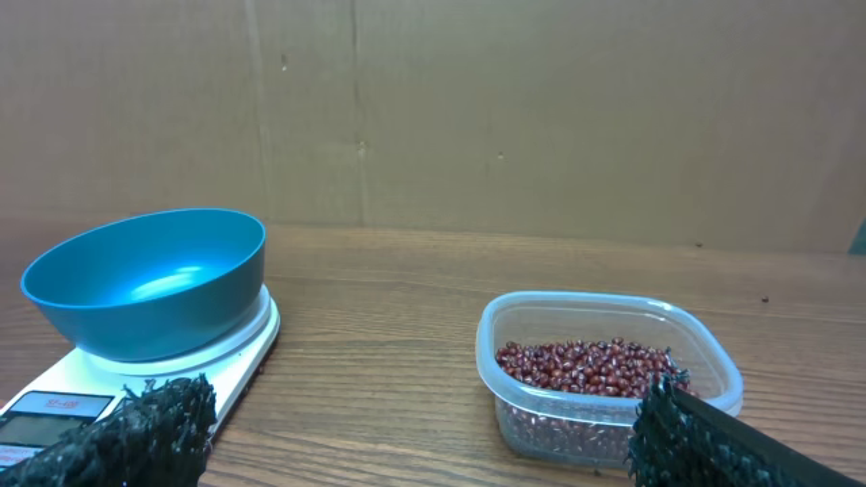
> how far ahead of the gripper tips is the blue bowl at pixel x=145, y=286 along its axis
Roughly 10.9 in.
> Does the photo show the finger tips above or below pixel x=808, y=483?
In the photo, the finger tips are above pixel x=808, y=483.
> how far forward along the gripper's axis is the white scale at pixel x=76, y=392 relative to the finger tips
Estimated 6.6 in.
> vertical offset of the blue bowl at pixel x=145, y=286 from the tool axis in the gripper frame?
In the end effector's frame, the vertical correction needed to align with the blue bowl at pixel x=145, y=286 is 5.3 in down.
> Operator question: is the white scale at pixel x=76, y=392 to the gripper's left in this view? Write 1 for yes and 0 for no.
1
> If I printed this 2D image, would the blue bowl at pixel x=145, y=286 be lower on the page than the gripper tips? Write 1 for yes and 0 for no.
0.
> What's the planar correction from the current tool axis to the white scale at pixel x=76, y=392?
The gripper should go 10.1 in to the left and 6.3 in down.
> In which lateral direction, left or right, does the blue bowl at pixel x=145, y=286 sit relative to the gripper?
left
